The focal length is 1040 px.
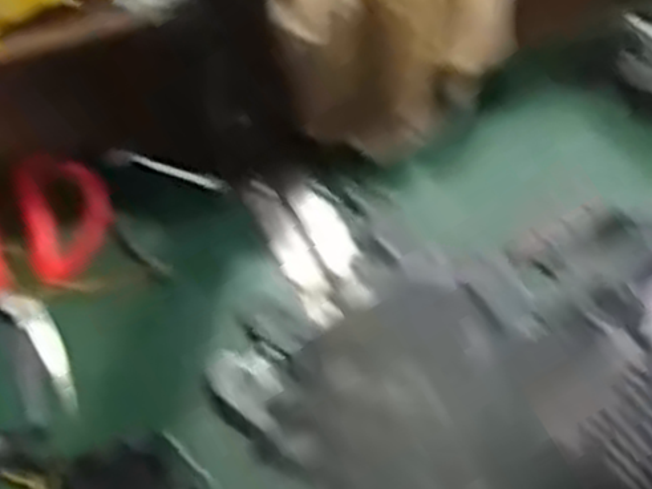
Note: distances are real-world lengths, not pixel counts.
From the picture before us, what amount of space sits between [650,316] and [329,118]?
0.682ft

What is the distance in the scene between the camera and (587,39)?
0.746 meters

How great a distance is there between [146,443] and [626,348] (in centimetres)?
24.7

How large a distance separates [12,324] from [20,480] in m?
0.095

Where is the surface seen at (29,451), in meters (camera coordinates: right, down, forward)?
(-0.147, 0.103, 0.512)

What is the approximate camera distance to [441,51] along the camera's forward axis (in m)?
0.608

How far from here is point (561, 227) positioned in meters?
0.619

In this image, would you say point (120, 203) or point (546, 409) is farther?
point (120, 203)

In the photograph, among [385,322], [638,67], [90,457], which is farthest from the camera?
[638,67]

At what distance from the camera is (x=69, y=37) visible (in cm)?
56.5

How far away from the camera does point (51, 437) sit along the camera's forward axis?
52.1cm

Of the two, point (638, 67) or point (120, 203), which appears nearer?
point (120, 203)

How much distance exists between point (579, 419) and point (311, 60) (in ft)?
0.791

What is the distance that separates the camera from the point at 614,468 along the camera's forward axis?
509 millimetres

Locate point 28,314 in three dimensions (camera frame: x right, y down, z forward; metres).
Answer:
(-0.164, 0.039, 0.563)

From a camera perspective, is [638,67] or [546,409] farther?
[638,67]

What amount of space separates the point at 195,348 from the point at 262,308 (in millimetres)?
44

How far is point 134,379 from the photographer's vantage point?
543 millimetres

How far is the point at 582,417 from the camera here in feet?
1.726

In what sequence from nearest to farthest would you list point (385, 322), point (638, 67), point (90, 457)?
point (90, 457) → point (385, 322) → point (638, 67)

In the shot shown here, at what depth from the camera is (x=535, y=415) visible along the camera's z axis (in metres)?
0.535

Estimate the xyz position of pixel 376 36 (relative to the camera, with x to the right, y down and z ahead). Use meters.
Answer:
(0.028, -0.117, 0.585)
